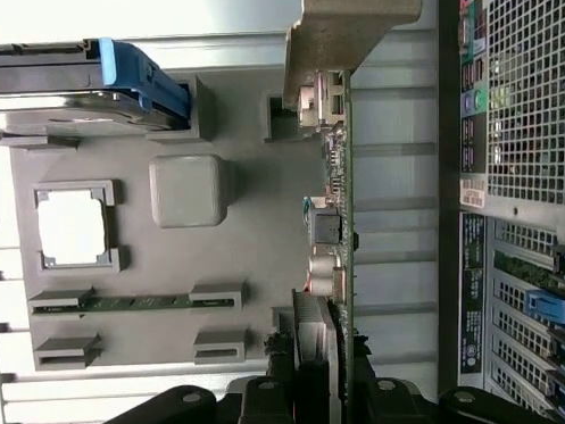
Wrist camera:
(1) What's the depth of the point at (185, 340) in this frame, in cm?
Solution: 33.0 cm, roughly.
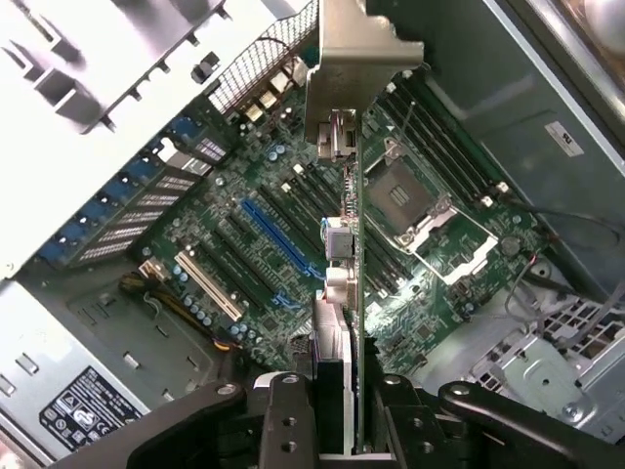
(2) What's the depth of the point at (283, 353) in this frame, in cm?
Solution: 39.2 cm, roughly.
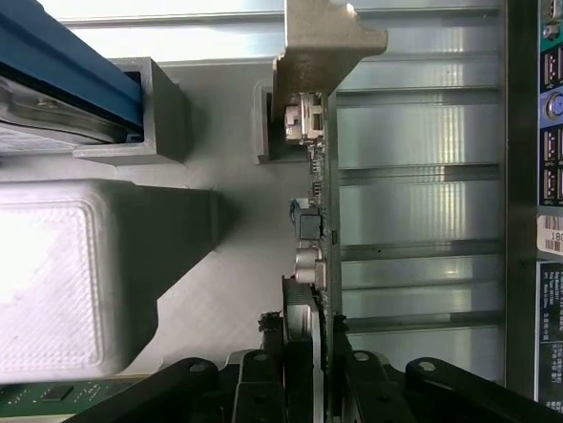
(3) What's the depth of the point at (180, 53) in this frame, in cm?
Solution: 19.2 cm, roughly.
